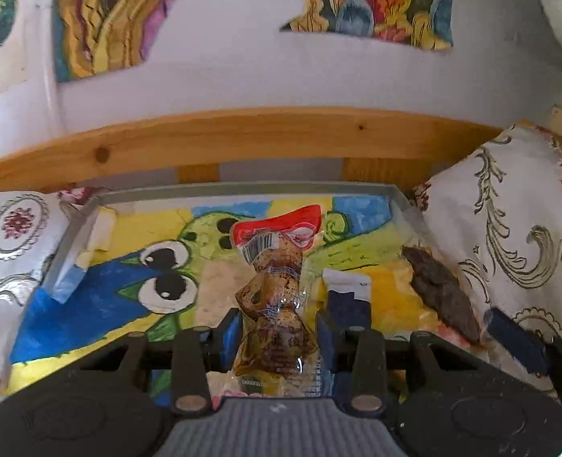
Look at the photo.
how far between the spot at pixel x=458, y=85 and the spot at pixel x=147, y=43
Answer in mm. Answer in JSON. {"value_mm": 427}
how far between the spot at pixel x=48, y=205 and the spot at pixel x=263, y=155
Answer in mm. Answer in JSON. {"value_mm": 246}
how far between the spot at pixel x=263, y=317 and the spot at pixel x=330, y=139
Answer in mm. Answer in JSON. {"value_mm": 230}
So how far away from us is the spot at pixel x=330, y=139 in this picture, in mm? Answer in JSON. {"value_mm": 312}
